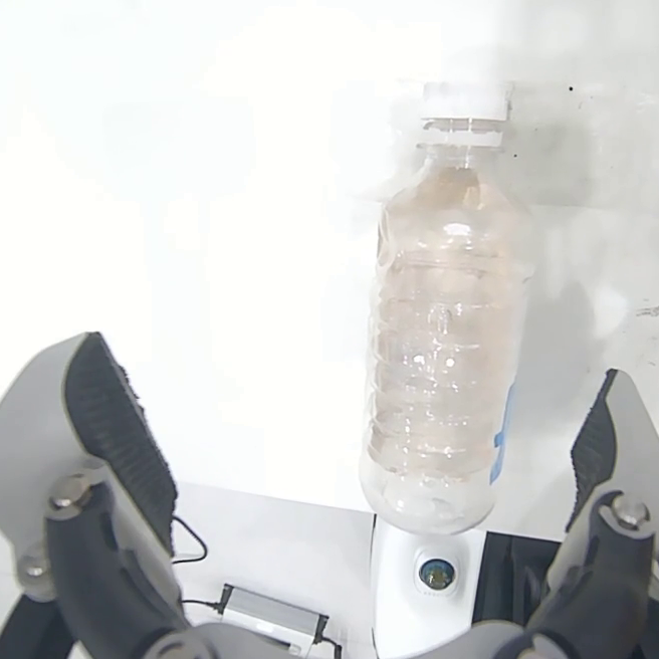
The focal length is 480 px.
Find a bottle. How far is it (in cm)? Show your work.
Pixel: (454, 240)
Endpoints: (428, 532), (472, 85)
Size in the image = √((472 − 428)² + (532 − 85)²) = 449 px
Physical size ≈ 17.4 cm
Distance from the camera = focal length × physical size ÷ size in the image = 480 × 17.4 ÷ 449 = 18.6 cm
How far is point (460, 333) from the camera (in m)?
0.178
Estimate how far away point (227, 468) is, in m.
0.293
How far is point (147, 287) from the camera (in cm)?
24.9
